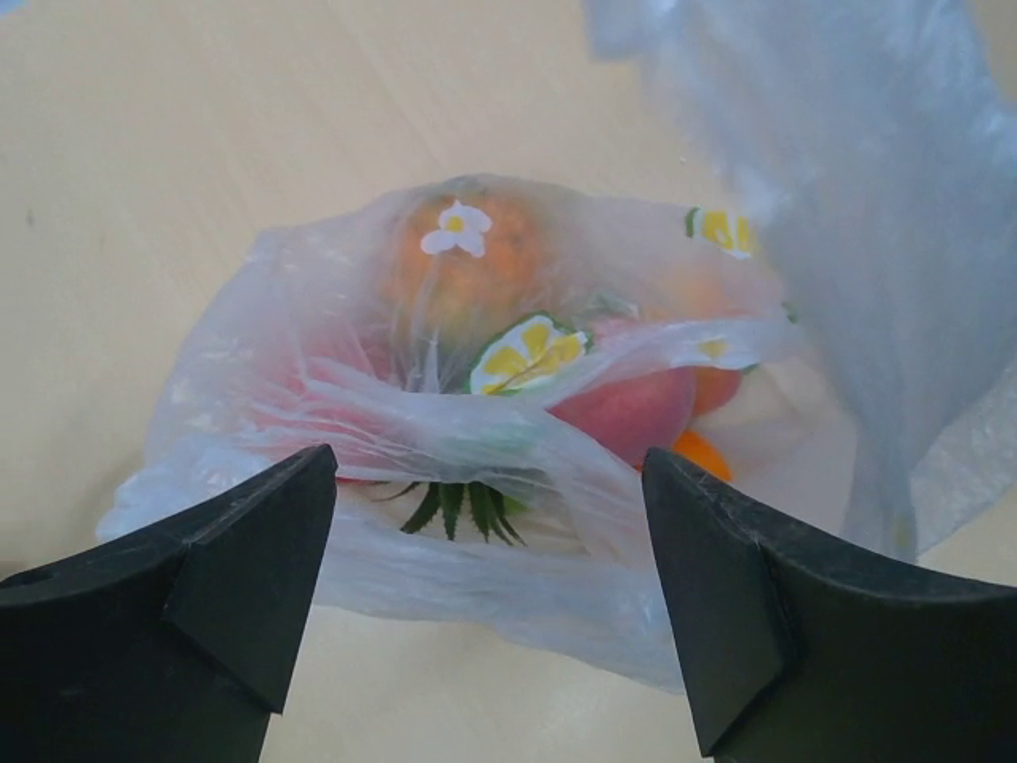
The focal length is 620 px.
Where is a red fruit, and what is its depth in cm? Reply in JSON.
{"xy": [638, 414], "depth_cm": 32.6}
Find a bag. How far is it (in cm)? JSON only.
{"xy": [852, 118], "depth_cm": 41.4}
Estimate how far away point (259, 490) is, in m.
0.111
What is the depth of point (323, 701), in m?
0.355
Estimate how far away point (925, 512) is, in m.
0.360
